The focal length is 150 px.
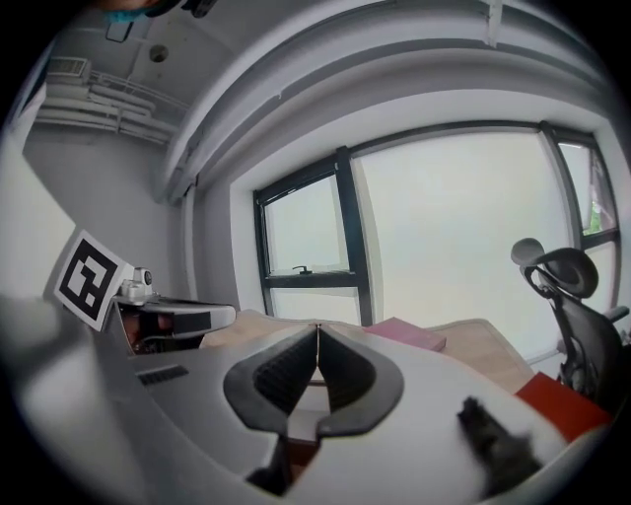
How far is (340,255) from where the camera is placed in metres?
1.048

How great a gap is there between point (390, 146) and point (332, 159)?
41.7 cm

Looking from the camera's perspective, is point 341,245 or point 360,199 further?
point 341,245

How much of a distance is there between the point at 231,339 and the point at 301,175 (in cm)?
118.6

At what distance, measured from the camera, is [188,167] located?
96.2cm

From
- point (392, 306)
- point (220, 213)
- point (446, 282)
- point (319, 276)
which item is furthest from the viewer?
point (220, 213)

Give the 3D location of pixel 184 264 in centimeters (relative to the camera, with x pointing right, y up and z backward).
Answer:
(-140.4, -13.4, -126.3)

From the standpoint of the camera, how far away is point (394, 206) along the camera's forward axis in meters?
0.859

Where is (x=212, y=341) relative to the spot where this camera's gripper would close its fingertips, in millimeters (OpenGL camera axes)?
(-470, -352, -424)

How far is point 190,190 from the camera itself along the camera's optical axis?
4.224 feet

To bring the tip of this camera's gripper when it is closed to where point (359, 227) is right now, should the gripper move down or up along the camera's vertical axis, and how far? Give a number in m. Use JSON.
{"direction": "up", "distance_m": 0.203}

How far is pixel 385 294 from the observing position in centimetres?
90.4

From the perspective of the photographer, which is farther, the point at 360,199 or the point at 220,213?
the point at 220,213

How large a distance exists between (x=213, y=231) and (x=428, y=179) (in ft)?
5.975

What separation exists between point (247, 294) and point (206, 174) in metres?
1.262

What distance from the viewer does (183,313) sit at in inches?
4.09

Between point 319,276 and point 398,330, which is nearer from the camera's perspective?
point 398,330

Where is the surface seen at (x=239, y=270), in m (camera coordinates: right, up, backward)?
(-0.648, -0.153, -1.136)

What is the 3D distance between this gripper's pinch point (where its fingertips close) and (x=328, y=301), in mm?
1019

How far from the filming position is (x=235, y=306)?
1130mm

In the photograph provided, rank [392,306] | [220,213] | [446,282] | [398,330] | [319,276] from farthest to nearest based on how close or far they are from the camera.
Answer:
[220,213] → [319,276] → [392,306] → [446,282] → [398,330]

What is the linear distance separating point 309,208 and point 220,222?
83.5 cm

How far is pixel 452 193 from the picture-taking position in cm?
68.1

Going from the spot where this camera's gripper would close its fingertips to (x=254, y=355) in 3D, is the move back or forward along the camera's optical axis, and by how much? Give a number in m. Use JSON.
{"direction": "back", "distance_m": 0.050}

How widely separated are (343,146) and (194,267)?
1.806 meters

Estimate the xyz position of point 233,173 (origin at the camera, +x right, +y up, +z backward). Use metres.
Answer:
(-0.746, 0.696, -1.118)

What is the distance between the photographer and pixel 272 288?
4.403 ft
